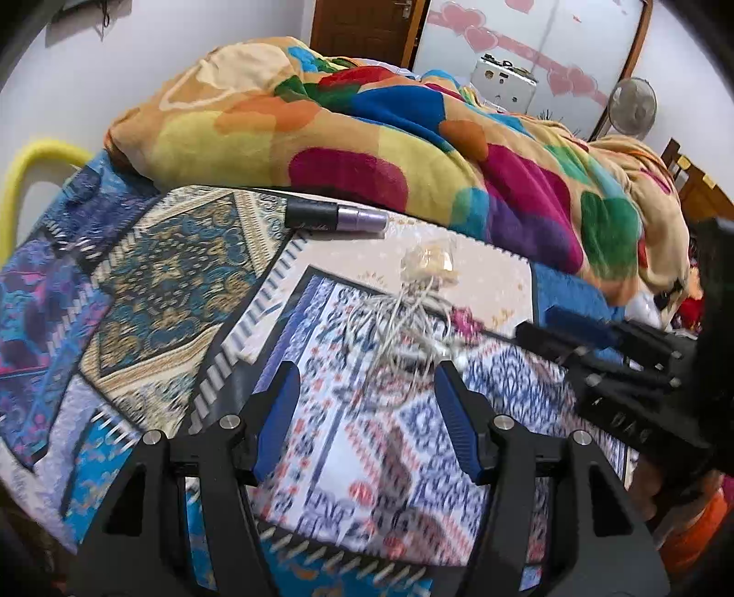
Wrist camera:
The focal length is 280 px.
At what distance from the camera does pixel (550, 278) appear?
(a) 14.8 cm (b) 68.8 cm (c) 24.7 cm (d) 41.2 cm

(c) 24.7 cm

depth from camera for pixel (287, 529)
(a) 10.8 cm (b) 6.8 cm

(a) 10.8 cm

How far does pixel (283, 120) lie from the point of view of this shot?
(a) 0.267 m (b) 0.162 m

(a) 0.267 m

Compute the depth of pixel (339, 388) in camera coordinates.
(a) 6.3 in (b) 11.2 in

(a) 6.3 in

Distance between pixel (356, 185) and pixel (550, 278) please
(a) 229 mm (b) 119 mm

(a) 229 mm

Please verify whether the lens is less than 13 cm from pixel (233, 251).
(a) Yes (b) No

(b) No

